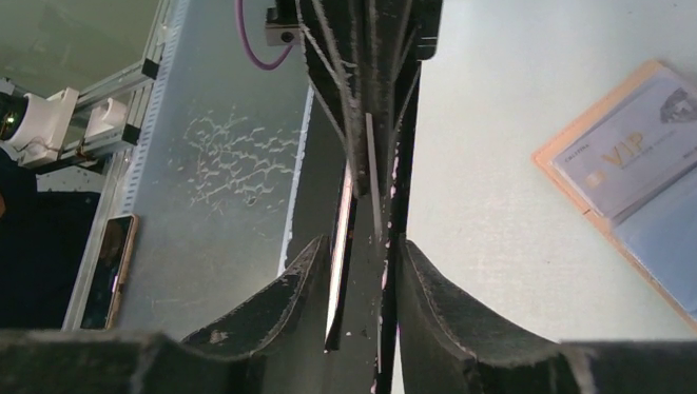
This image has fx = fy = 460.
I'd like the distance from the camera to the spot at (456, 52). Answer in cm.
41.1 centimetres
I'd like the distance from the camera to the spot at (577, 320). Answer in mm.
284 millimetres
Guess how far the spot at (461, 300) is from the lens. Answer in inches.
3.7 inches
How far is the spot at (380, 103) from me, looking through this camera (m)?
0.156 metres
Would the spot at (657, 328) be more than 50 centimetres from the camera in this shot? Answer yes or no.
no
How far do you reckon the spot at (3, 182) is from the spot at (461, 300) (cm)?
107.2 centimetres
